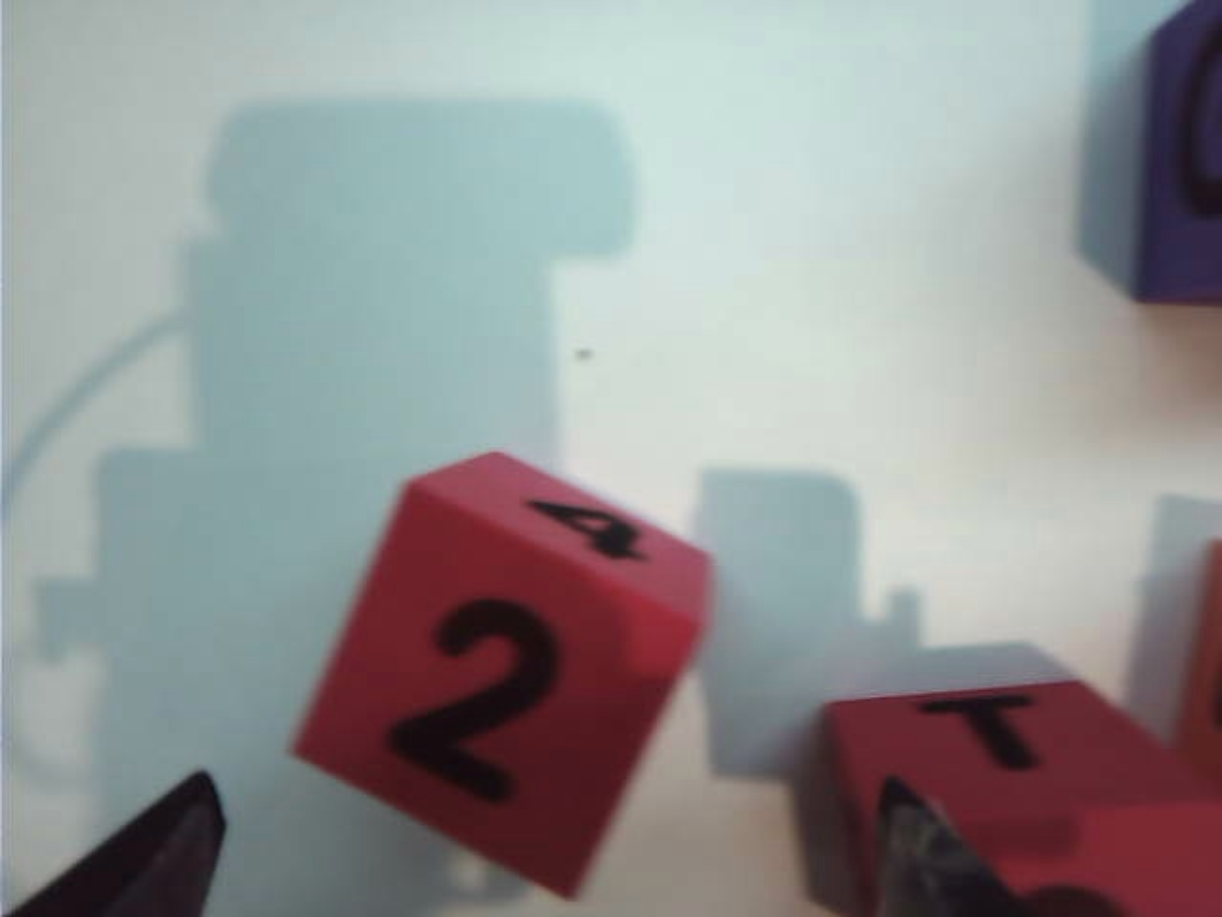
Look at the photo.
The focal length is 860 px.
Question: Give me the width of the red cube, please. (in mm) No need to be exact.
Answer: approx. 50 mm

